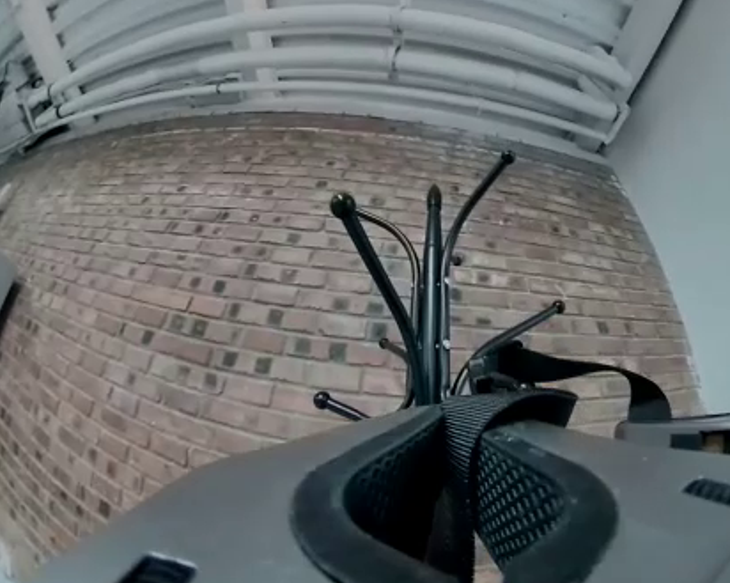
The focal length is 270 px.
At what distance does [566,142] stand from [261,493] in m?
1.636

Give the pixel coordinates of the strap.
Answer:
(473,436)

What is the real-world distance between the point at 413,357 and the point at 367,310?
0.395 meters

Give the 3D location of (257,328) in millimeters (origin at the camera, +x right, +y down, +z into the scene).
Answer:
(-258, 89, 654)

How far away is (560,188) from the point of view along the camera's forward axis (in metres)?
0.838

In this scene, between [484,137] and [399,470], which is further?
[484,137]

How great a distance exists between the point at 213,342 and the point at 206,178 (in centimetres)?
65.6

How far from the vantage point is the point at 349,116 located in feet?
3.641

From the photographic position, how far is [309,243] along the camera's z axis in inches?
29.94

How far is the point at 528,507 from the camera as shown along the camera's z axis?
5.8 cm

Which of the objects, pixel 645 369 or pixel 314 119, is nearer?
pixel 645 369

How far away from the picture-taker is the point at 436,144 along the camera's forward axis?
979mm

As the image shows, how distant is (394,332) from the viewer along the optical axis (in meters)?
0.621

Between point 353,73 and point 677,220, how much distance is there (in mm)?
1455

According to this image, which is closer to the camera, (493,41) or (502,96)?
(493,41)

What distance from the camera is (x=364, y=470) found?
7.2cm

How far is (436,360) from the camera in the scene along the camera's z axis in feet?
0.904

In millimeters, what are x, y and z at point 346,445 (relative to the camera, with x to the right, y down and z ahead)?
(-8, 50, 83)
